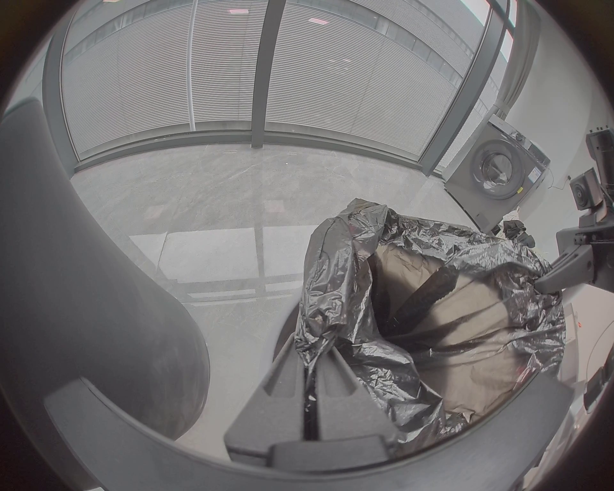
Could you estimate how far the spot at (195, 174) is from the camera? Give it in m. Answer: 0.608 m
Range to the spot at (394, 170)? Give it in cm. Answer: 109.2 cm
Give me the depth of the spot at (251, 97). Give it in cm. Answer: 68.7 cm
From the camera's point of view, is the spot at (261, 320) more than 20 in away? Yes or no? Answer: No
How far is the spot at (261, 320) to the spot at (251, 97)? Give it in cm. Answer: 106.3 cm
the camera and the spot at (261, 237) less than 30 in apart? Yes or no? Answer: Yes
